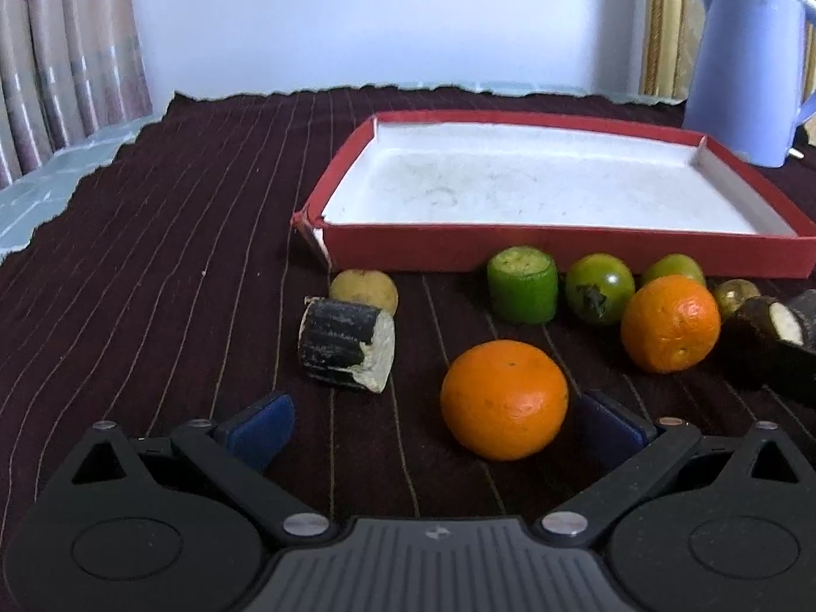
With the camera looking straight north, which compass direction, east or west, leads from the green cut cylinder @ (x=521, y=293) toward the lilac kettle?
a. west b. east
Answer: b
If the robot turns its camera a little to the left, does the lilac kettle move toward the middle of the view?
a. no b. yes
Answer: a
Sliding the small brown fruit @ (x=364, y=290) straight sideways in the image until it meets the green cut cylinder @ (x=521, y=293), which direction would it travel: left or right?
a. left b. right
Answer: b
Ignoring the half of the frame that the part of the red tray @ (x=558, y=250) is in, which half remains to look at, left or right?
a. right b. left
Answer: b
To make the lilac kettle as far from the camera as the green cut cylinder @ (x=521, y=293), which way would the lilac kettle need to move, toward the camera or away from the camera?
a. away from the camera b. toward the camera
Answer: b
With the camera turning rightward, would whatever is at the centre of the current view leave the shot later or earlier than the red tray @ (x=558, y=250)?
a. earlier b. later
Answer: a
